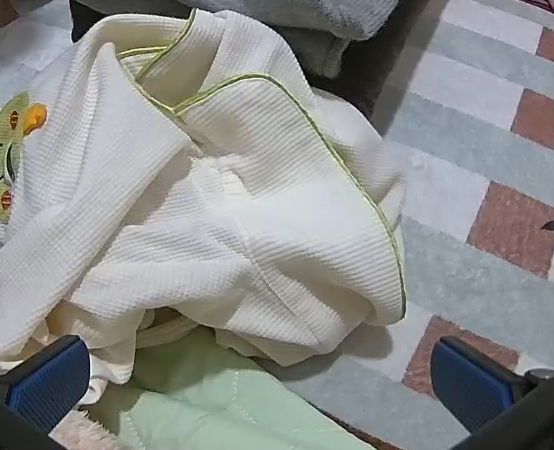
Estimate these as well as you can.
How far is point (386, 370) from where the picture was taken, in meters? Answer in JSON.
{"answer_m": 0.294}
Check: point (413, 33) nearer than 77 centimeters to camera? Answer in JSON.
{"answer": true}
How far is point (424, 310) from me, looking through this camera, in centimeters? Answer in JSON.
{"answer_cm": 31.5}
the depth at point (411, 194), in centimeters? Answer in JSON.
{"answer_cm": 37.1}
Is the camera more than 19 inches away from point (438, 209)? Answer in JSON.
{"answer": false}
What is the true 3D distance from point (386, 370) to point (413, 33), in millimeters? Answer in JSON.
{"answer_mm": 350}
